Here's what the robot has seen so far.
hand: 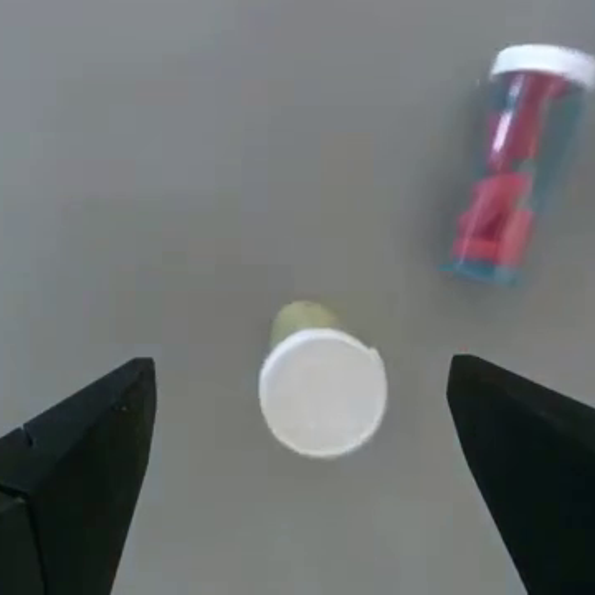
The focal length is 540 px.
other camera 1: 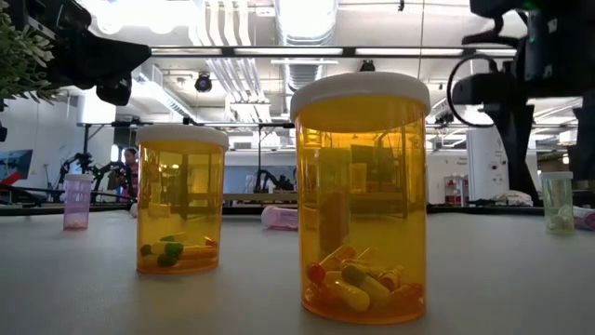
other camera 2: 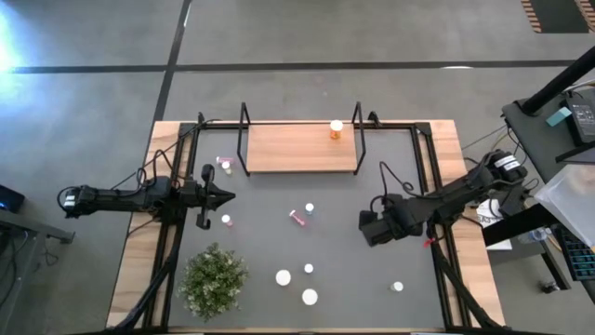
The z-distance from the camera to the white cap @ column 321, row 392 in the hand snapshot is 10.2 cm.
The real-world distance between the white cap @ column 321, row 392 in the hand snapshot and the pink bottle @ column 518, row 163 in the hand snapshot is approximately 8.6 cm.
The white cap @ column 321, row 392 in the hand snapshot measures 2.3 cm across.
